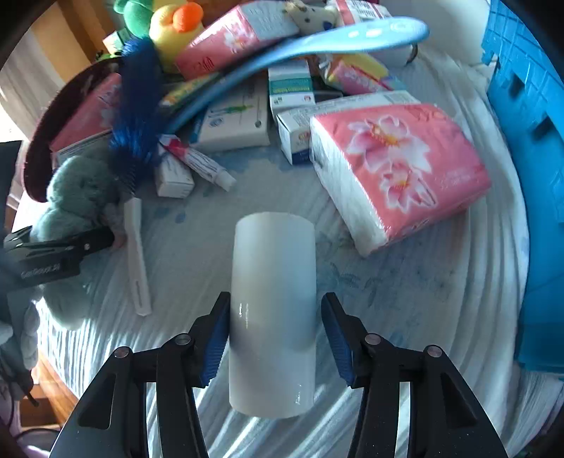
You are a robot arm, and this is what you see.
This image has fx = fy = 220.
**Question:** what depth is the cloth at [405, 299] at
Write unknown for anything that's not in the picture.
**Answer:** 4.6 inches

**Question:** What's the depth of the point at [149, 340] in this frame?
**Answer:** 4.9 inches

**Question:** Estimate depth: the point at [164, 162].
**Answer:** 5.8 inches

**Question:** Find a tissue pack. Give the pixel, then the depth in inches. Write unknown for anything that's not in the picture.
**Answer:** [398, 169], 3.6 inches

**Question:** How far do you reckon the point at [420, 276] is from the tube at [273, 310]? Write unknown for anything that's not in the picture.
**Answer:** 4.1 inches

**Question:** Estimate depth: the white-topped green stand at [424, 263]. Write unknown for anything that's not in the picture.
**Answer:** unknown

